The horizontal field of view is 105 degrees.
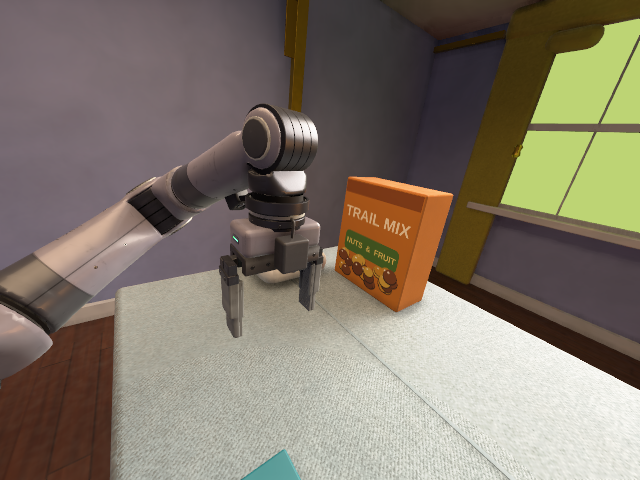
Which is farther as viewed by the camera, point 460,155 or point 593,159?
point 460,155

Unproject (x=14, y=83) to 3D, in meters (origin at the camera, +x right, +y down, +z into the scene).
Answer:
(-1.591, -0.815, 1.277)

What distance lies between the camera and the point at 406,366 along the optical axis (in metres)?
0.714

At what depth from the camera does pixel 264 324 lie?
811 mm

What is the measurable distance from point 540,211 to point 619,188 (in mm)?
496

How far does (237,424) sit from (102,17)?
2122mm

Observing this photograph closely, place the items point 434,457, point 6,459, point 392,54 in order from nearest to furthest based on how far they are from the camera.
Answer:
point 434,457, point 6,459, point 392,54

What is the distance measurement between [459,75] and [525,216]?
1798 mm

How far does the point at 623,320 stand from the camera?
2.103 meters

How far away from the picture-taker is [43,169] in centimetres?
144.1

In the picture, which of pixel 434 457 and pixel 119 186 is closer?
pixel 434 457

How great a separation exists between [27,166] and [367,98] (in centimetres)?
275.1

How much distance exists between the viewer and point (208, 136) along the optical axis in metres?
1.885

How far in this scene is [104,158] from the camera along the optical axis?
158.1 cm

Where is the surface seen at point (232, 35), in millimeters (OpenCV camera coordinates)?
(-626, -1463, 1755)

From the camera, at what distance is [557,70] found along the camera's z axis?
212.1cm

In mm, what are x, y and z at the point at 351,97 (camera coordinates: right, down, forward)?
(324, -1468, 2527)

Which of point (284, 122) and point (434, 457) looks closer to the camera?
point (284, 122)

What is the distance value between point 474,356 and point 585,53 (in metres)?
2.778

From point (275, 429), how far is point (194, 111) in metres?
2.005

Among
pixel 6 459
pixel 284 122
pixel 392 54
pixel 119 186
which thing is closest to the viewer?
pixel 284 122

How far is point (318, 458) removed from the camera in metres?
0.480

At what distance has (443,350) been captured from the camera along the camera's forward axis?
31.11 inches
